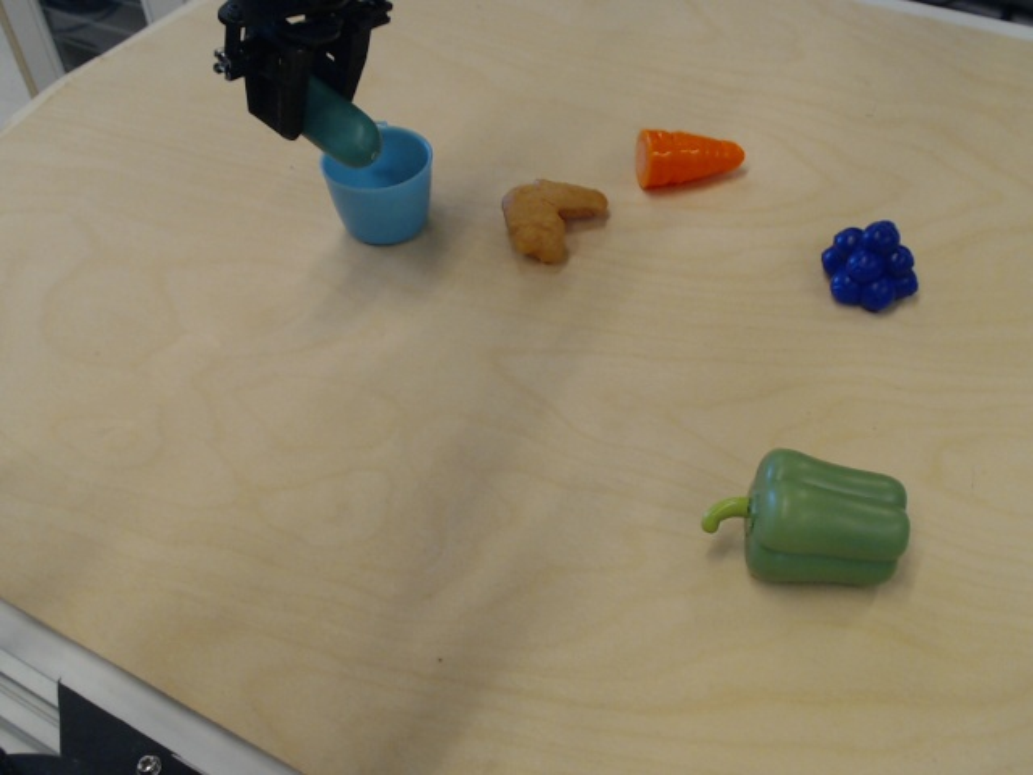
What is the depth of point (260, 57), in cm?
41.3
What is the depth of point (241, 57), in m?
0.404
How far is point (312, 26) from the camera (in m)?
0.435
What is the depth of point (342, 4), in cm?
42.1
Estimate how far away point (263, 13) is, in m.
0.397
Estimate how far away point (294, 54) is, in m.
0.414
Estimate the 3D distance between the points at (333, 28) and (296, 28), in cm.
1.8
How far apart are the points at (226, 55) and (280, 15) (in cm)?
2.7
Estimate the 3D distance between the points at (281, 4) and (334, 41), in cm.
4.4
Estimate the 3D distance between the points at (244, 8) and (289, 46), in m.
0.025
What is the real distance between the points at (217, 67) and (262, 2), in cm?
3.2
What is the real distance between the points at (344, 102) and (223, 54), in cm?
7.8
